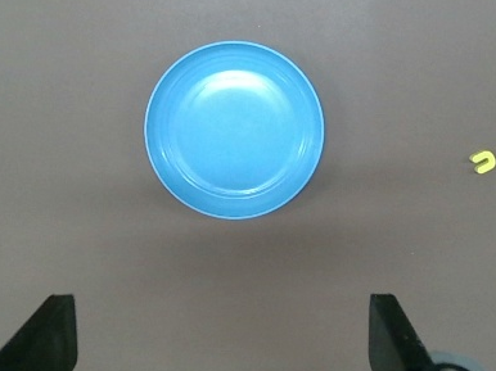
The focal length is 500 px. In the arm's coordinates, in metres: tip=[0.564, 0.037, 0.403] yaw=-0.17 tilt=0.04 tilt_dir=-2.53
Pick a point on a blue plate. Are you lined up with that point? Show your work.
Blue plate: at (233, 131)
Spot straight below the gripper: (257, 130)
Offset right in the image: about -0.027 m
Offset up in the image: about 0.000 m
Image right, in the arm's axes = (cos(yaw), sin(yaw)) = (cos(-0.17), sin(-0.17)) = (0.986, -0.169)
Image up, in the arm's axes = (-sin(yaw), cos(yaw)) = (0.169, 0.986)
Move = offset right * image right + offset up * image up = -0.027 * (0.986, -0.169) + 0.000 * (0.169, 0.986) = (-0.027, 0.005) m
Target = tip + move = (0.564, 0.037) + (-0.027, 0.005) = (0.537, 0.042) m
Length of the move = sqrt((-0.027)^2 + 0.005^2) = 0.027 m
Lined up (within 0.02 m)? 0.027 >= 0.02, so no
